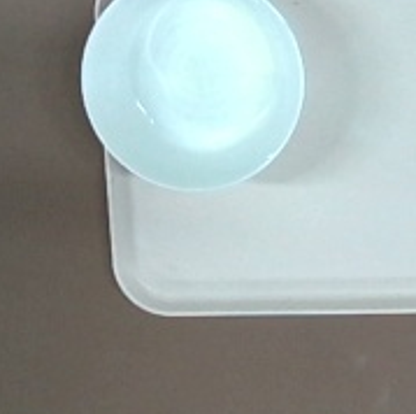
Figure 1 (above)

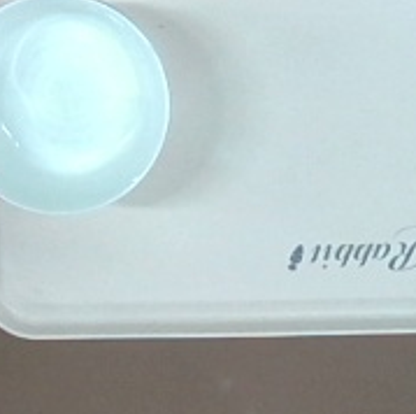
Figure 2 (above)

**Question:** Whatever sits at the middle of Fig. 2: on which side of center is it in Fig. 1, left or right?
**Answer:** Right.

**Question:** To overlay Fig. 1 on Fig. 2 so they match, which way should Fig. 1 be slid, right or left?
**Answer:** Left.

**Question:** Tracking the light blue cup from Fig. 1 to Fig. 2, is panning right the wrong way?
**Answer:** Yes.

